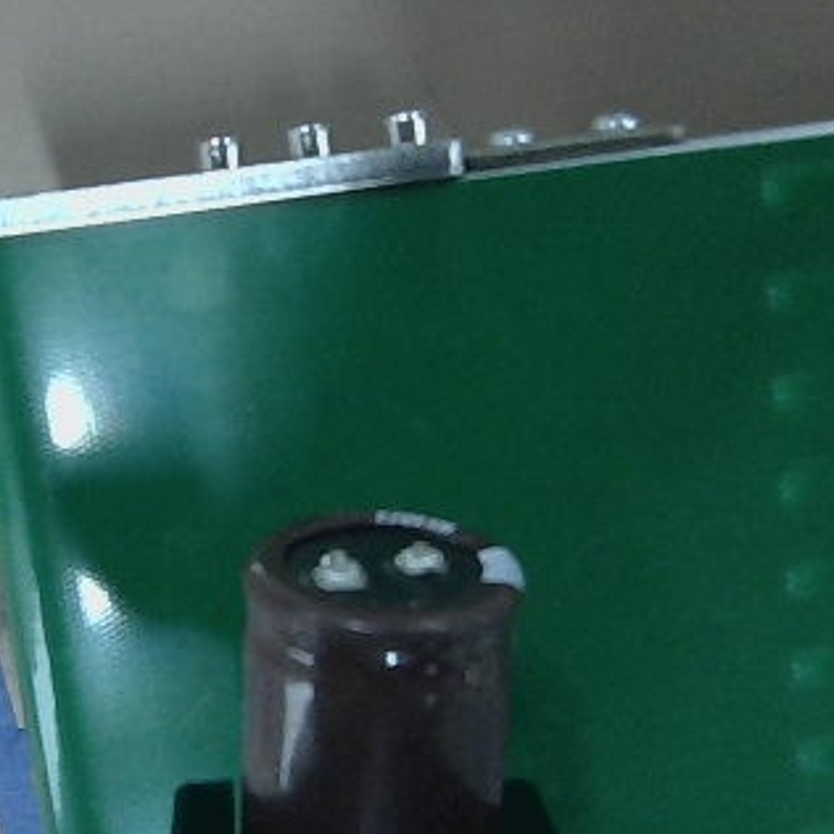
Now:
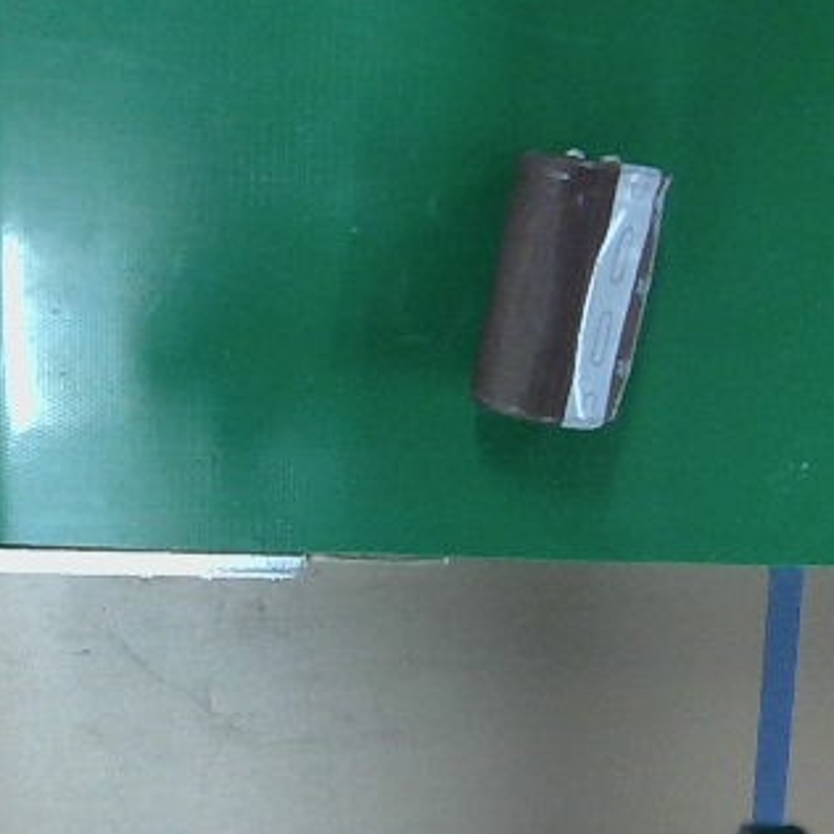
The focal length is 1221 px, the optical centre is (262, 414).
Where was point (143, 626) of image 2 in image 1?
out of view
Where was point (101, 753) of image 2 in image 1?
out of view
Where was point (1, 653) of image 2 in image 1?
out of view
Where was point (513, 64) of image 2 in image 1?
[738, 418]
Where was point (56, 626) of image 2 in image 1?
out of view
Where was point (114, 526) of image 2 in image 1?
out of view
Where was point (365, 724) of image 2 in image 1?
out of view
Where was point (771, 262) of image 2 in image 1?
out of view
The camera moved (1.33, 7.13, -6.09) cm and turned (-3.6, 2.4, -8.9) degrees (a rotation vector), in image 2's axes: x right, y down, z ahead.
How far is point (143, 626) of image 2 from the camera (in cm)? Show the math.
Same point in image 1: out of view, so can't triangulate
Depth ~ 35.3 cm
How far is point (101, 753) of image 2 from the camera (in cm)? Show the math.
Same point in image 1: out of view, so can't triangulate
Depth ~ 36.2 cm
